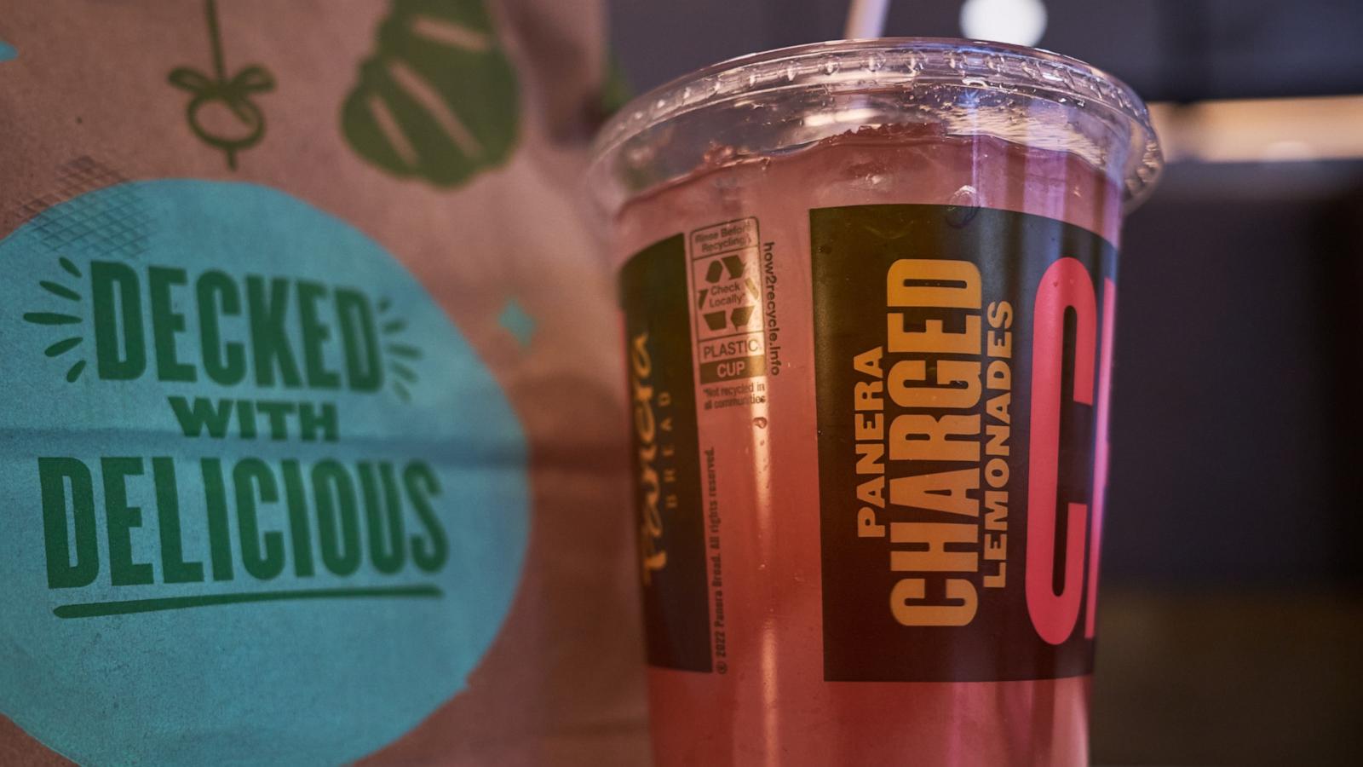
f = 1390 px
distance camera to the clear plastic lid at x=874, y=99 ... 0.250 m
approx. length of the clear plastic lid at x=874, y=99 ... 0.099 m
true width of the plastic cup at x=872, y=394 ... 0.084 m
